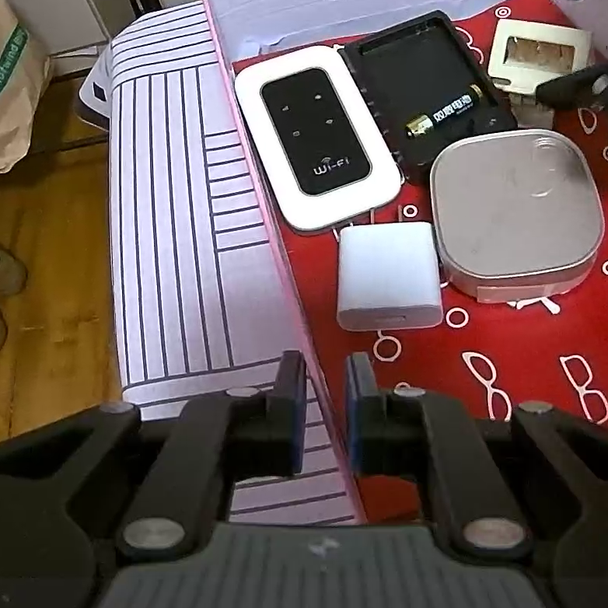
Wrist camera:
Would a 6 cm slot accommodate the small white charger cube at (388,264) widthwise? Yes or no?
yes

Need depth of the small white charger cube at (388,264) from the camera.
240 mm

